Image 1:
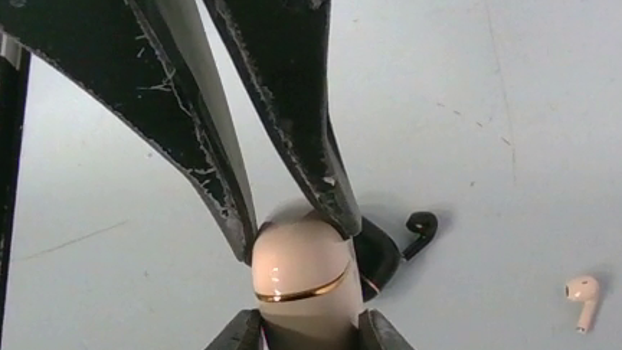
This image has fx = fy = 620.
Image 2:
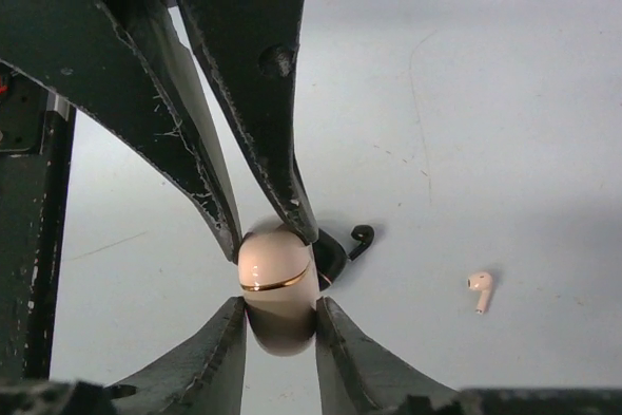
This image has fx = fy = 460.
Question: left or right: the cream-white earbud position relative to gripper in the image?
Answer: right

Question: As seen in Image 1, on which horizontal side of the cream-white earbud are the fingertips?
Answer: left

